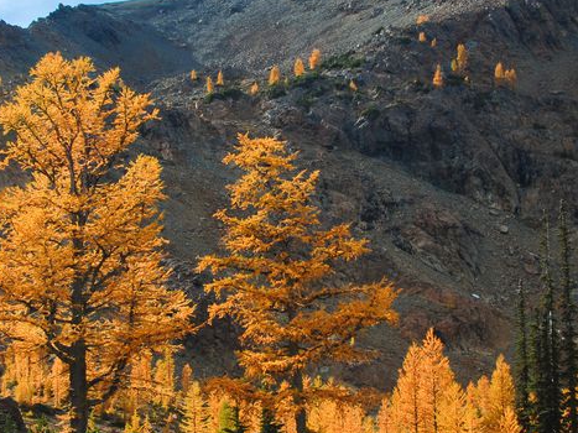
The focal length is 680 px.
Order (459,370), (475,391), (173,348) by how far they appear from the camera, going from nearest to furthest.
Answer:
(173,348) → (475,391) → (459,370)

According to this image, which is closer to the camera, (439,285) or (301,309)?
(301,309)

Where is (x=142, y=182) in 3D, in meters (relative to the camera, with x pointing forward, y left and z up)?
(17.87, 3.88, 0.90)

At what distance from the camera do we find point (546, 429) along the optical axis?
37.7 metres

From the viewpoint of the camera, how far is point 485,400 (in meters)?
55.0

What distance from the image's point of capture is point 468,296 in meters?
81.9

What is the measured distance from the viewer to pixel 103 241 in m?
17.5

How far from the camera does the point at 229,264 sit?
60.3ft

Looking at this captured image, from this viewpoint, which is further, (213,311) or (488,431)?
(488,431)

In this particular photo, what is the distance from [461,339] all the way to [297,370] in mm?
59561

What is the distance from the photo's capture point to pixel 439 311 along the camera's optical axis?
76.2 meters

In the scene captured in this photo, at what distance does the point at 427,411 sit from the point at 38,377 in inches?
965

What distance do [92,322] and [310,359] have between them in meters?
5.89

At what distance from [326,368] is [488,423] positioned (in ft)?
68.6

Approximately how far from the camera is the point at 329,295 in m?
18.9

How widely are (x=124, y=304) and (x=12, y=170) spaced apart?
5912 centimetres

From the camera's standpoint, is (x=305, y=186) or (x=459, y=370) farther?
(x=459, y=370)

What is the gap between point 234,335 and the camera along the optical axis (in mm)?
64240

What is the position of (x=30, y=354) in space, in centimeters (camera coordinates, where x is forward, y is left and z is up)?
(1760, 689, -368)

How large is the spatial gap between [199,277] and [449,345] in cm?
2770

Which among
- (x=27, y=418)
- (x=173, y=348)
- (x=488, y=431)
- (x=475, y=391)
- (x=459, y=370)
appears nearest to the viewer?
(x=173, y=348)

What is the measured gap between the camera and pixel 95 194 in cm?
1785

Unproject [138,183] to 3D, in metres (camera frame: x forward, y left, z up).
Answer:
(17.98, 4.04, 0.88)
